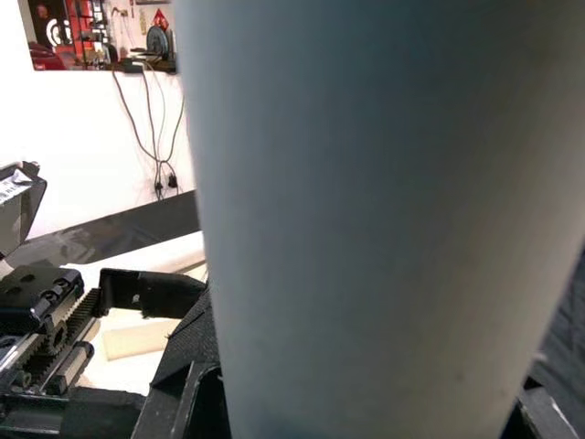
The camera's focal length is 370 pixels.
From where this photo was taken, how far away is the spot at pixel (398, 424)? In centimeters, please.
5.6

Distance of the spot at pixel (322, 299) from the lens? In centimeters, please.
4.7

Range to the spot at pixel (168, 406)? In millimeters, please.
61

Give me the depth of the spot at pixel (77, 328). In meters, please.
0.183

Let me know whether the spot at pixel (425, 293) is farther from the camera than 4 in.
No

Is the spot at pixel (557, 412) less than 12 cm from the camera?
Yes

